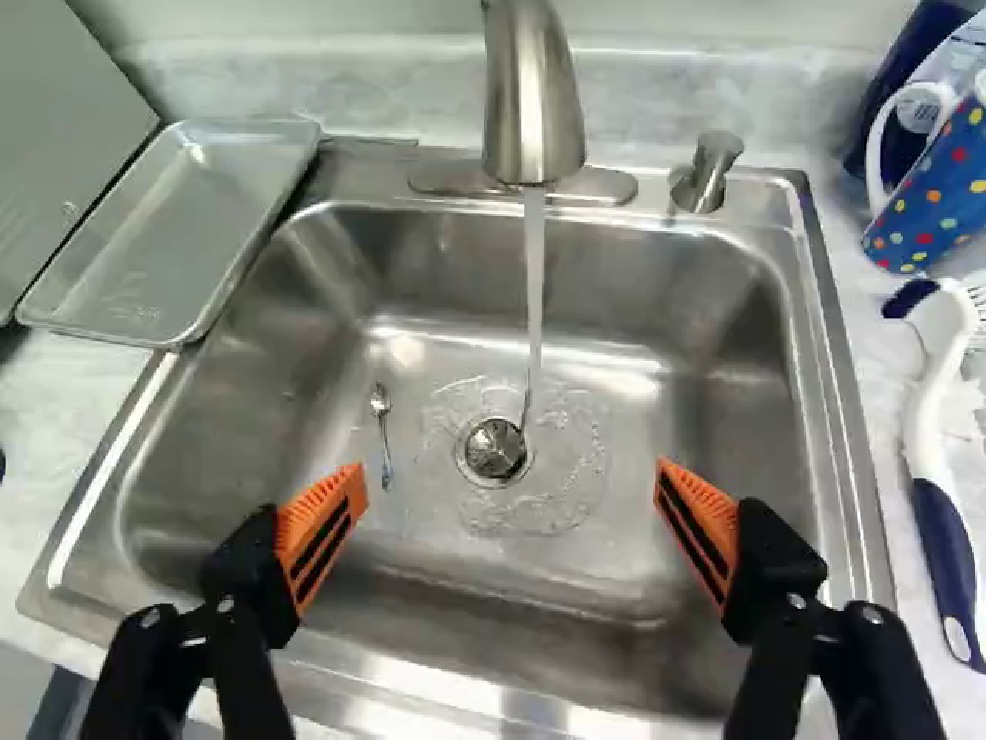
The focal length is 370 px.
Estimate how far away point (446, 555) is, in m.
0.467
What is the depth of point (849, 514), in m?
0.259
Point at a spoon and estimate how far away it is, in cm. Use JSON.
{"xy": [378, 400], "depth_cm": 54.5}
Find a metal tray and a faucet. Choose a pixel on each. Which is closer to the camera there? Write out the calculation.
Metal tray: pixel (145, 276), depth ~ 39.2 cm
Faucet: pixel (535, 130), depth ~ 16.8 cm
Depths: 16.8 < 39.2
Closer: faucet
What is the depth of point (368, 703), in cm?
24.1
